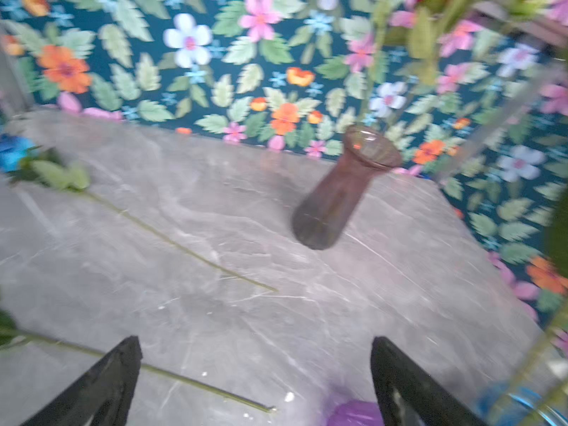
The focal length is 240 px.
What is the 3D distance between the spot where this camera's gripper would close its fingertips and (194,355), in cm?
27.6

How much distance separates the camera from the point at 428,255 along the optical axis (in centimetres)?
61.3

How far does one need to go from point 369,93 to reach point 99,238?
680 mm

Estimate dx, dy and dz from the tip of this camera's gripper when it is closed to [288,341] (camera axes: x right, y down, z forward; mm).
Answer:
(15, 135, 273)

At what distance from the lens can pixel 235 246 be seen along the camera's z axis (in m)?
0.435

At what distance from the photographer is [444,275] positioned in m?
0.590

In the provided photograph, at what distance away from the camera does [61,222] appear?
1.139 ft

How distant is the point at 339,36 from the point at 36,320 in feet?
2.310

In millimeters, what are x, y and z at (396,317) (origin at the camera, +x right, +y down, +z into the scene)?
(208, 184, 468)

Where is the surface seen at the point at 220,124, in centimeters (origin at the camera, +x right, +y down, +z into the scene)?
(-16.8, -21.6, 60.8)

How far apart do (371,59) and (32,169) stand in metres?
0.735

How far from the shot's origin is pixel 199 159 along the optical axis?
544 mm

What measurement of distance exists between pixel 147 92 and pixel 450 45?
2.362 ft

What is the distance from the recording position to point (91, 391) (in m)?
0.056

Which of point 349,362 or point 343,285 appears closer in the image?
point 349,362

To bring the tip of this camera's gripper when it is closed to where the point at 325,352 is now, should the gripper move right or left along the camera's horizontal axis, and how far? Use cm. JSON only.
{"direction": "right", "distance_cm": 7.3}

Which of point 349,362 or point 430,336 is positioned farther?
point 430,336

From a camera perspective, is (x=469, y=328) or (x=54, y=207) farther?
(x=469, y=328)

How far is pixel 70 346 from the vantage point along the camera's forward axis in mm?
266

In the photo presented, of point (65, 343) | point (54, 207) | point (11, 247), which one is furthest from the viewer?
point (54, 207)

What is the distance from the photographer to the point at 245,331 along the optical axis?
13.87 inches

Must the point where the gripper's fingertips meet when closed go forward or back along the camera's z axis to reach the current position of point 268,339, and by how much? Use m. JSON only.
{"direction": "forward", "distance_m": 0.263}

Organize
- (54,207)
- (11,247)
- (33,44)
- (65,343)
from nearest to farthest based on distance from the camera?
1. (65,343)
2. (11,247)
3. (54,207)
4. (33,44)

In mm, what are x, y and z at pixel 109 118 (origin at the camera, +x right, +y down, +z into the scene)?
(-417, -211, 527)

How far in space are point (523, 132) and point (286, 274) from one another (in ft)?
2.524

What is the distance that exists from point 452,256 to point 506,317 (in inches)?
5.82

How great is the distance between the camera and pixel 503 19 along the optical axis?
1.927ft
